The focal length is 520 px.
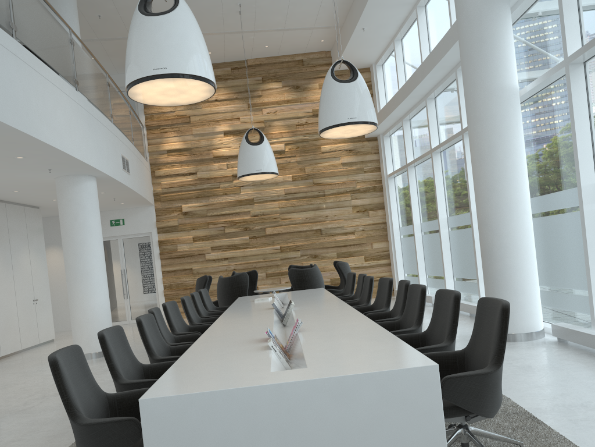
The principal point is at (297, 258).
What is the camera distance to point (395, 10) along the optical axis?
10.6 metres

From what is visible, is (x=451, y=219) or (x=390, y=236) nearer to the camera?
(x=451, y=219)

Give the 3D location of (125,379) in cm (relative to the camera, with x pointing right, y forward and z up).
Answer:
(-119, 357, -83)

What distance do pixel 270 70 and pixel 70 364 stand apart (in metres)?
12.2

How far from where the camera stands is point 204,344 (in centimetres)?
404

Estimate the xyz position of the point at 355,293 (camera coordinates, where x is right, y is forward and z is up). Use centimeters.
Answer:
(90, 803, -54)

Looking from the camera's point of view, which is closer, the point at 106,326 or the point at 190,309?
the point at 190,309

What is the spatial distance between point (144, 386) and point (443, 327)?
2.20 m

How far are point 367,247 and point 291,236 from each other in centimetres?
207

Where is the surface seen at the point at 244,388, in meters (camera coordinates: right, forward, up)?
(-0.26, 2.55, -0.64)

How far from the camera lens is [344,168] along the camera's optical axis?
45.3 feet

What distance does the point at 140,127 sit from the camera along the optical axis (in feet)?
43.0

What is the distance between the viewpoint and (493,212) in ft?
21.2

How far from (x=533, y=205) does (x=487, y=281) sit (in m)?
1.37

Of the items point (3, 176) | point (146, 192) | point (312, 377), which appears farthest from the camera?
point (146, 192)

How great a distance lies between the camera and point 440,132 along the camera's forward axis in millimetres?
10303

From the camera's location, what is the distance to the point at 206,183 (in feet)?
45.2

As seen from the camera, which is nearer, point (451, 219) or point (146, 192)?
point (451, 219)

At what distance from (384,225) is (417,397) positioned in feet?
37.6

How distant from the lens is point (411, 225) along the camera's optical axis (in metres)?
12.6

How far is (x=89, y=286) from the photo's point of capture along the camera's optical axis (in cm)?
866

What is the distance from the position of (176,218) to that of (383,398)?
39.3 feet

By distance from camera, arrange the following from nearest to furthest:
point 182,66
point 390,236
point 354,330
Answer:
point 354,330
point 182,66
point 390,236
